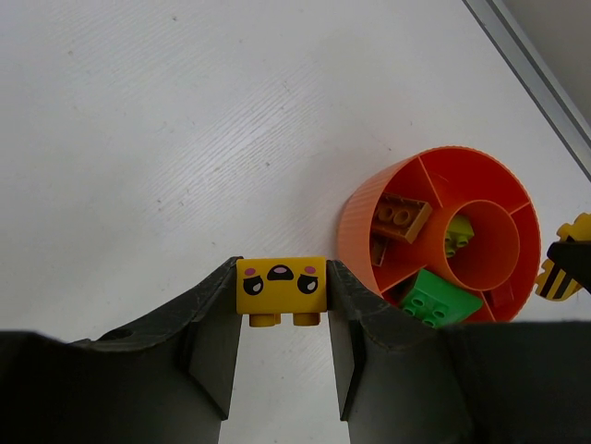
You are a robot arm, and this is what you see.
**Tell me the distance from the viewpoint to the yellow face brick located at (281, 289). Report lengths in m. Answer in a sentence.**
It's roughly 0.126 m from the lens.

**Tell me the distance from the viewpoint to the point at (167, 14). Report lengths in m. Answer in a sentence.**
It's roughly 0.321 m from the lens.

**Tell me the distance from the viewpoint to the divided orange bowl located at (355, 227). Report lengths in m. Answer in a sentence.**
It's roughly 0.279 m from the lens.

